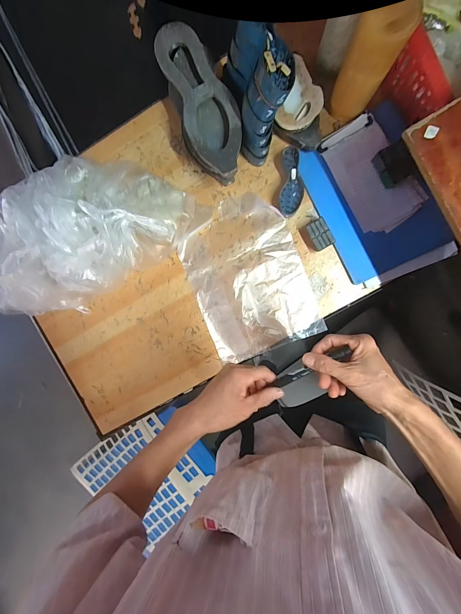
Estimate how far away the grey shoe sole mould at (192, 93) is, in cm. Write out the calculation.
Opposite edges: (176, 21), (230, 183)
Physical size ≈ 35.0 cm
Size in the image = sqrt((230 - 176)^2 + (183 - 21)^2) = 171 px
Focal length ≈ 270 px
Depth = focal length * physical size / size in the image = 270 * 35.0 / 171 = 55.3 cm
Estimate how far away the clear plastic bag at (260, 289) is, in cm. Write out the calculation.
Opposite edges: (220, 202), (276, 345)
Physical size ≈ 35.2 cm
Size in the image = sqrt((276 - 220)^2 + (345 - 202)^2) = 154 px
Depth = focal length * physical size / size in the image = 270 * 35.2 / 154 = 61.7 cm
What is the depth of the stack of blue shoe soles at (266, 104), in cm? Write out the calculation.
Opposite edges: (284, 43), (244, 156)
Physical size ≈ 21.6 cm
Size in the image = sqrt((284 - 244)^2 + (156 - 43)^2) = 120 px
Depth = focal length * physical size / size in the image = 270 * 21.6 / 120 = 48.6 cm
